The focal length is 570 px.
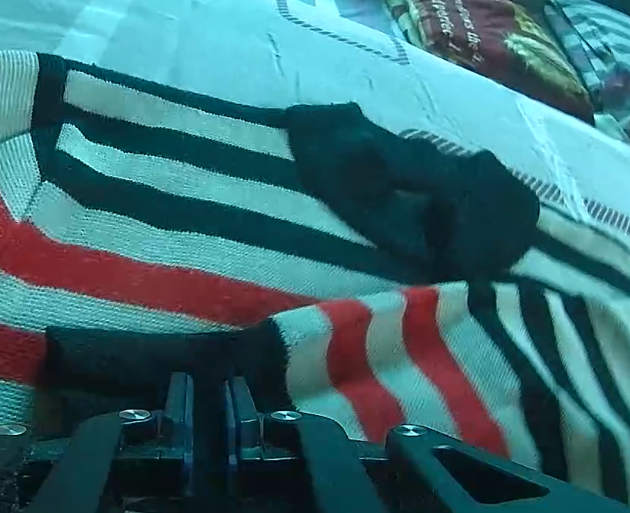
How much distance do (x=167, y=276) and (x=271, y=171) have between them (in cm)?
7.2

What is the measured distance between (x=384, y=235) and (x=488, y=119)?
19.5 centimetres

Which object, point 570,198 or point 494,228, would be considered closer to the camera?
point 494,228

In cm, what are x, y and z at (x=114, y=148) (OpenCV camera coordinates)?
(-7.4, -4.0, 19.9)

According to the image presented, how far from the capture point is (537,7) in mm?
1795

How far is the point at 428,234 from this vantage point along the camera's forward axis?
0.784ft

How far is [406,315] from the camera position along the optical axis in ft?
0.656

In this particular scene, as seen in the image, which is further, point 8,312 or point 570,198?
point 570,198

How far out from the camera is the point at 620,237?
13.68 inches

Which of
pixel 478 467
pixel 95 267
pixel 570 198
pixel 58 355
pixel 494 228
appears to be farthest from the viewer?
pixel 570 198

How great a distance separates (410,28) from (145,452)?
4.348ft

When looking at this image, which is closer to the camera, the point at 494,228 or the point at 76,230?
the point at 76,230

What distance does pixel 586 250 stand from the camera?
0.293m

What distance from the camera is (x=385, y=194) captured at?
24.4cm

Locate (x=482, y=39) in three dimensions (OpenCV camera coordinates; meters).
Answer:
(0.391, -0.480, 1.182)

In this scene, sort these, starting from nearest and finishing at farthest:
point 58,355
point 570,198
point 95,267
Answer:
point 58,355 → point 95,267 → point 570,198

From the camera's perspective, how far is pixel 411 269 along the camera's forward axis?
222 mm

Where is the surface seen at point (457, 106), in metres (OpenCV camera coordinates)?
(0.099, -0.100, 0.369)

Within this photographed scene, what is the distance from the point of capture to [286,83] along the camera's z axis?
29.1 centimetres

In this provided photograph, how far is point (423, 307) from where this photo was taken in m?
0.206

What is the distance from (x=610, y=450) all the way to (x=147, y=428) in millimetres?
185

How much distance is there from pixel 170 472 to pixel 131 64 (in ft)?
0.695

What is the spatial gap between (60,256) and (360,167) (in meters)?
0.136
